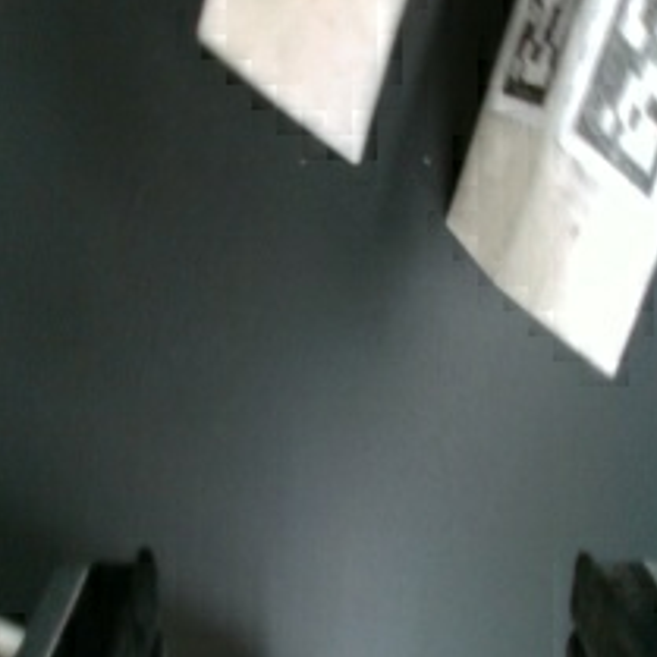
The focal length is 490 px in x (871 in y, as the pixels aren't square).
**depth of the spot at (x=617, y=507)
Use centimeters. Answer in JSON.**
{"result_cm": 15.1}

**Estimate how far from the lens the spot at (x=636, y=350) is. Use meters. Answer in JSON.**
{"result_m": 0.141}

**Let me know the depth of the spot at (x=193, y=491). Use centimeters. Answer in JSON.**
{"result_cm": 13.2}

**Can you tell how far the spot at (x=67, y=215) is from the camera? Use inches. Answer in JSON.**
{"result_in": 4.5}

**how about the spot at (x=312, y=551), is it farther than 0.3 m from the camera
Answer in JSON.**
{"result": false}

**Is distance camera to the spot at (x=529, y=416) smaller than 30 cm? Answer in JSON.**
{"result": true}

